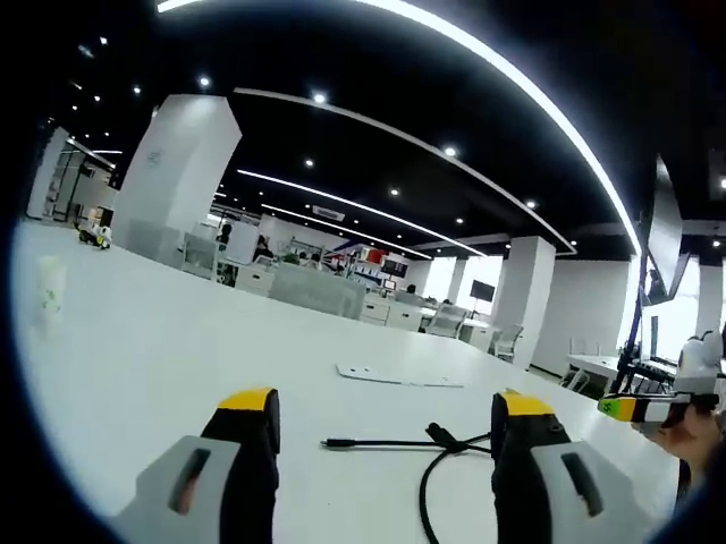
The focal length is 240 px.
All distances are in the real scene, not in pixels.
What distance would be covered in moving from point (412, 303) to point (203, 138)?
401.3 centimetres

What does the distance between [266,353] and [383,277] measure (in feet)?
15.563

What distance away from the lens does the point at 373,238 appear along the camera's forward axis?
202.80 inches

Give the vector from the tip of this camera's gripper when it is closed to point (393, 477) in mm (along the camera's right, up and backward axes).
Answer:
(13, -144, -49)

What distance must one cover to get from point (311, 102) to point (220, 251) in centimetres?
187.7

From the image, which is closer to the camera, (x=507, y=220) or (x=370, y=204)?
(x=507, y=220)

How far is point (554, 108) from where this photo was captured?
3.635ft

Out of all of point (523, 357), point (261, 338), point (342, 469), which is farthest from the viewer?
point (523, 357)

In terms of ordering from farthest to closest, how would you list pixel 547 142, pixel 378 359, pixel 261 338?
pixel 547 142
pixel 378 359
pixel 261 338

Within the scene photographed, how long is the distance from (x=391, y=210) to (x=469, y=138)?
9.563 ft

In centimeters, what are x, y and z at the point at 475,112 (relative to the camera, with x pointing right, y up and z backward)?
(100.2, 178.6, -197.8)

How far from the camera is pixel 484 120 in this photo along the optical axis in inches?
80.67

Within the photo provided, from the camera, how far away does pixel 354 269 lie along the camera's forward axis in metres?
4.973

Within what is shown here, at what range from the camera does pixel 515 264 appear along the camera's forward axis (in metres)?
4.078

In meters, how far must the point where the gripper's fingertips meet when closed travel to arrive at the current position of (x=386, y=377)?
0.354

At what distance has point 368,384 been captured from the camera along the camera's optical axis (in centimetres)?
39.8

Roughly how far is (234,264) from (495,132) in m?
3.100

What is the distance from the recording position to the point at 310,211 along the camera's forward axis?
506.8 centimetres

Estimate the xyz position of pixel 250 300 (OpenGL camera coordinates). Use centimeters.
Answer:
(-47.5, -8.0, -76.1)

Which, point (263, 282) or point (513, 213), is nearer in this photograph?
point (263, 282)

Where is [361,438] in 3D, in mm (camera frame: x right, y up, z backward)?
(-25, -186, -233)

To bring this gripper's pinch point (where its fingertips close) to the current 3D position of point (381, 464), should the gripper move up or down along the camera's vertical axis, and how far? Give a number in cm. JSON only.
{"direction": "down", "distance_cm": 14.2}

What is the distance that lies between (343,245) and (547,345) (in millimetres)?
5087

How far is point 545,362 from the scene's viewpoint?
4086 millimetres

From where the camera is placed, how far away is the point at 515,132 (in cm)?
201.2

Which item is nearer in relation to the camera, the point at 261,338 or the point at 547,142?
the point at 261,338

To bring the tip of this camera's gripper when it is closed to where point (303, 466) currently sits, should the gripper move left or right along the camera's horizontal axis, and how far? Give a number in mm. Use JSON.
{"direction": "left", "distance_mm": 70}
